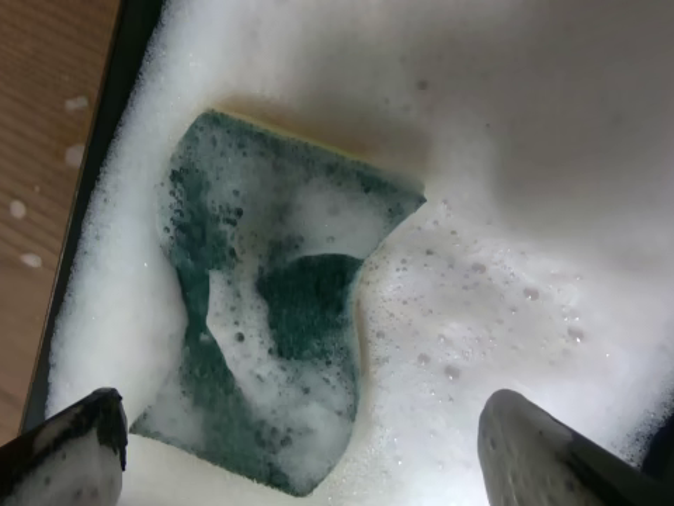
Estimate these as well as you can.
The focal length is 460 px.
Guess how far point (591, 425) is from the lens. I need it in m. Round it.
About 0.17 m
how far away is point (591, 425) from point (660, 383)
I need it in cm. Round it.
About 3 cm
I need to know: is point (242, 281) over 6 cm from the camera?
Yes
